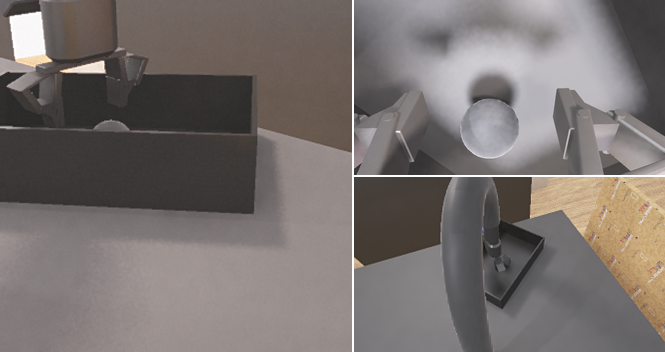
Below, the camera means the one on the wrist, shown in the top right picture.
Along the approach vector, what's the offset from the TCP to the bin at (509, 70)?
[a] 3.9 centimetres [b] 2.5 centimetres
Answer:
[a] 3.9 centimetres
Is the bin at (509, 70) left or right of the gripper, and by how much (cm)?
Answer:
Right by 1.0 centimetres
